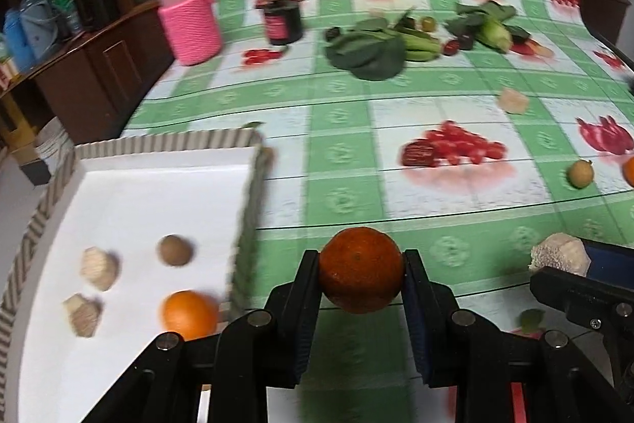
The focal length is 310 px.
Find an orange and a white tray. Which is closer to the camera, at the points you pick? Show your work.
Orange: pixel (359, 263), depth: about 10.3 cm
White tray: pixel (120, 194), depth: about 22.5 cm
Depths: 10.3 < 22.5
Closer: orange
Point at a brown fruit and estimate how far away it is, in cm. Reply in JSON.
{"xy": [176, 252], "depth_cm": 17.7}
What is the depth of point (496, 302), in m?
0.168
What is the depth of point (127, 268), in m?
0.181
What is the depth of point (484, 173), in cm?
23.6
